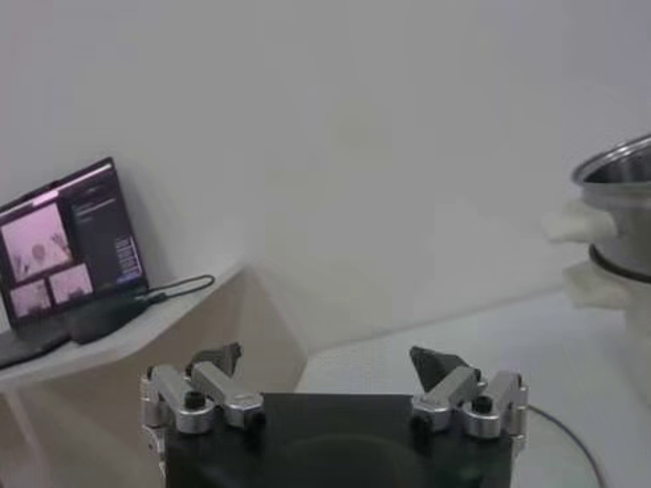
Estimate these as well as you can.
[INFO] nearer of the surface at (60, 179) and the surface at (605, 419): surface at (605, 419)
[INFO] the surface at (342, 279)–the surface at (477, 147) distance (m): 0.304
[INFO] nearer the camera, the surface at (477, 147) or the surface at (142, 356): surface at (477, 147)
[INFO] estimated depth of the surface at (114, 293) (m): 0.837
[INFO] depth reading for the surface at (283, 332) (m): 0.815
[INFO] the surface at (114, 293) to the surface at (60, 179) dist (m): 0.263
[INFO] range to the surface at (342, 279) (m): 0.769
[INFO] 3D dist the surface at (605, 419) to the surface at (142, 356) (m): 0.795
